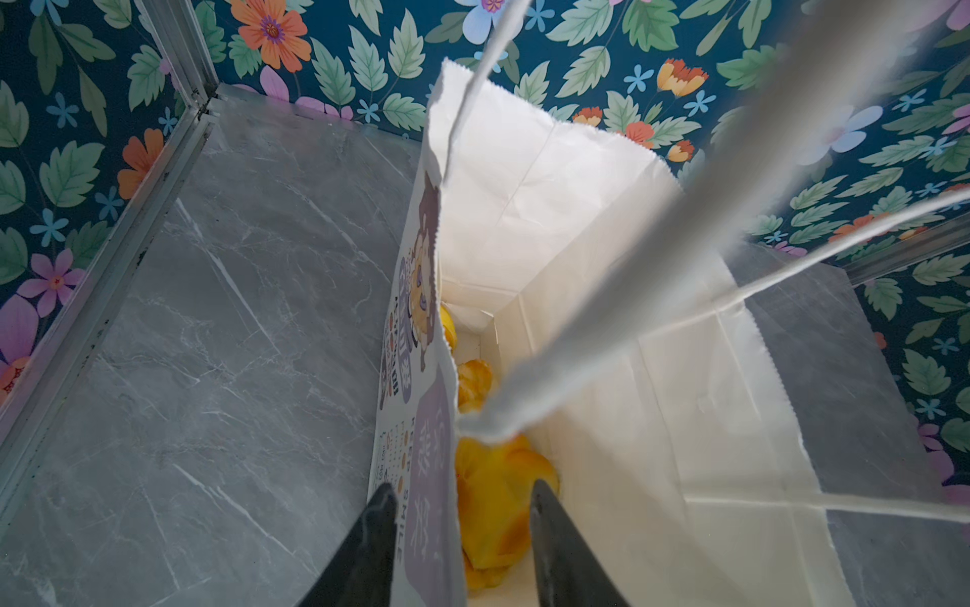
How far is the paper bag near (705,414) from my fingertips (meters)? Number only.
0.128
